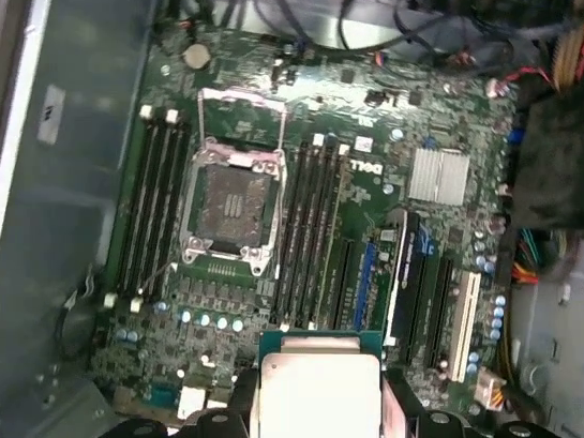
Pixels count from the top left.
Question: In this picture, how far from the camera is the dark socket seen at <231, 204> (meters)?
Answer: 0.341 metres

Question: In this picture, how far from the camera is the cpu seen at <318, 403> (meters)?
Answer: 0.150 metres

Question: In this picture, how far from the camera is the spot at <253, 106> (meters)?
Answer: 0.345 metres

